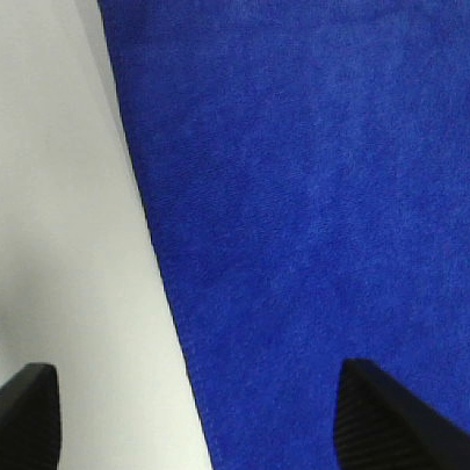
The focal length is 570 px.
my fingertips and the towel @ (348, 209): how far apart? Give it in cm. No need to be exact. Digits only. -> 20
